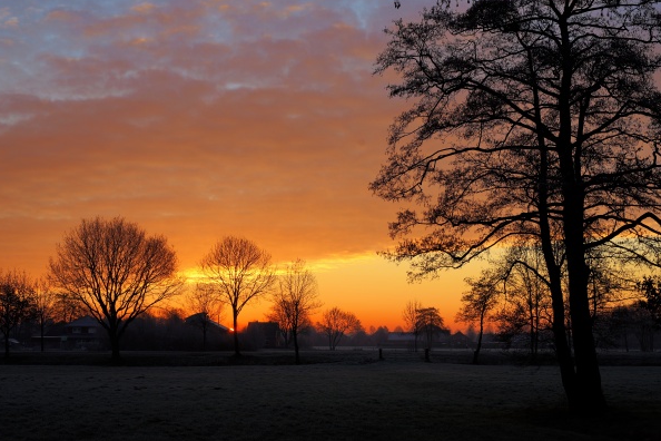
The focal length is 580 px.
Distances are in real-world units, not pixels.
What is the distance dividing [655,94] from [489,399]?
45.1ft

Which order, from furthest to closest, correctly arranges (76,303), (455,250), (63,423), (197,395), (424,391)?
1. (76,303)
2. (424,391)
3. (197,395)
4. (455,250)
5. (63,423)

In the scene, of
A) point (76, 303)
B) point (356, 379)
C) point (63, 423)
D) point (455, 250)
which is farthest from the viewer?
point (76, 303)

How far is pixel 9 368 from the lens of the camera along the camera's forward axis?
162ft

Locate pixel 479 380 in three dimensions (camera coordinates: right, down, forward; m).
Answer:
(8.97, 9.64, 34.94)

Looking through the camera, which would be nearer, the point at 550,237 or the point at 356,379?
the point at 550,237

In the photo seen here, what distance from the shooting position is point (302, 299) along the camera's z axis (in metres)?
72.3

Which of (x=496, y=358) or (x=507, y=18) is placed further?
(x=496, y=358)

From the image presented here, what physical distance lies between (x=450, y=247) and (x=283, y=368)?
35868 millimetres

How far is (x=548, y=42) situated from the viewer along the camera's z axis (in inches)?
709

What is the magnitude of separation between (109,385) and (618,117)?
2462 cm

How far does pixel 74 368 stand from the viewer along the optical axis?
51.5 meters

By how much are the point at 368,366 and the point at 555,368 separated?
1625cm

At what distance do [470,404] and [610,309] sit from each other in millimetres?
6231

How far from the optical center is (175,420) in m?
16.7

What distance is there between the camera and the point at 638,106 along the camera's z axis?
17.0 meters

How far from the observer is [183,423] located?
16198mm

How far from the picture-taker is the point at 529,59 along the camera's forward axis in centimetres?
1797

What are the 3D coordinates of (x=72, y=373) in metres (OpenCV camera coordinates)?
(-18.24, 10.83, 40.95)

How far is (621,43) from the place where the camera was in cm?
1672

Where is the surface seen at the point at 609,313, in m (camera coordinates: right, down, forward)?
(10.03, 3.34, 20.78)

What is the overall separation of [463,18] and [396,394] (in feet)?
53.3

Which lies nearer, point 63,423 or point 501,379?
point 63,423
